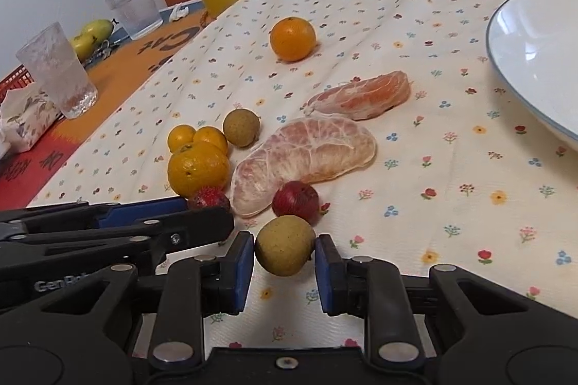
How do the red fruit at pixel (x=297, y=199) and the tan round fruit at pixel (x=285, y=240) compare, which is closer to the camera?
That would be the tan round fruit.
Not the length, the width: how wide is the tan round fruit at pixel (x=285, y=240) in cm?
Best guess: 2.1 centimetres.
